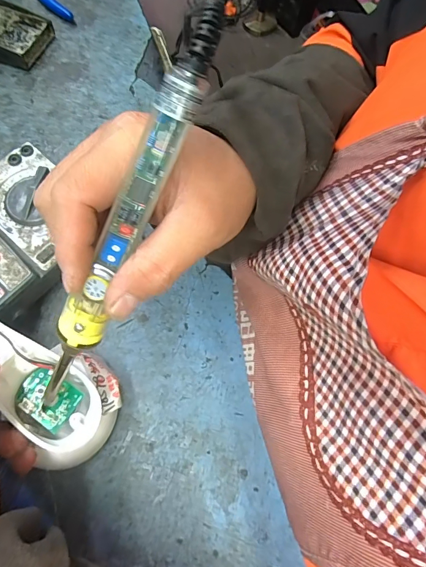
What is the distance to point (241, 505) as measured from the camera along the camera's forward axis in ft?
0.984

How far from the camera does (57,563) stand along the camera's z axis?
7.26 inches

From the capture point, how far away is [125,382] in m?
0.314

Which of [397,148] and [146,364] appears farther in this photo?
[146,364]

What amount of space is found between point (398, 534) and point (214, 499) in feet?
0.492

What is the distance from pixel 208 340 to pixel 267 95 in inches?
7.80

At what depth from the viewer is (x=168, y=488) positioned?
29.8 centimetres

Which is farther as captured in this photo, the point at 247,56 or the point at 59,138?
the point at 247,56

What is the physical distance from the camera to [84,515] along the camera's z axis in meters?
0.286

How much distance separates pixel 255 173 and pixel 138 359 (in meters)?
0.190

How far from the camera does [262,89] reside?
237 mm

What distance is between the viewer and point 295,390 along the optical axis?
0.772ft

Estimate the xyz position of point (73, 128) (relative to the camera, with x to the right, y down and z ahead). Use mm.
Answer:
(-151, -169, 378)

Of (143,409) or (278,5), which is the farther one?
(278,5)

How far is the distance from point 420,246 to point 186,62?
1.719m

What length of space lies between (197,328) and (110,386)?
0.089m

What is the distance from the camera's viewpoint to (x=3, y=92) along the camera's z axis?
380mm

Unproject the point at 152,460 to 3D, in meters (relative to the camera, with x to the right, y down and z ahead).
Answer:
(-0.046, 0.129, 0.301)

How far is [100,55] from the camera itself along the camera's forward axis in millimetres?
409

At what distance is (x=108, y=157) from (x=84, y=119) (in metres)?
0.271

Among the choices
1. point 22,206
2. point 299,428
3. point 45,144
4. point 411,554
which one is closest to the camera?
point 411,554

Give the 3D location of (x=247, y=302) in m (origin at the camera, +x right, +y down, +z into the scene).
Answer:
(0.025, 0.012, 0.292)

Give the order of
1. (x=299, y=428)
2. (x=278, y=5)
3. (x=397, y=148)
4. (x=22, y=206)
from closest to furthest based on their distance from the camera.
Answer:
(x=397, y=148), (x=299, y=428), (x=22, y=206), (x=278, y=5)
